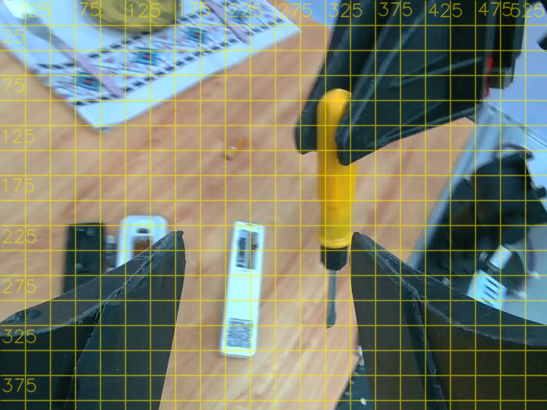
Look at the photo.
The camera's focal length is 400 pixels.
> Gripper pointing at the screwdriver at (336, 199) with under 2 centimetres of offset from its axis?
no
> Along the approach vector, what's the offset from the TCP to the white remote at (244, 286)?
approximately 11.4 centimetres
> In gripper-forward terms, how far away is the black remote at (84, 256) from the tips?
approximately 13.0 centimetres
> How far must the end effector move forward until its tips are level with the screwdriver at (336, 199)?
approximately 3.1 centimetres
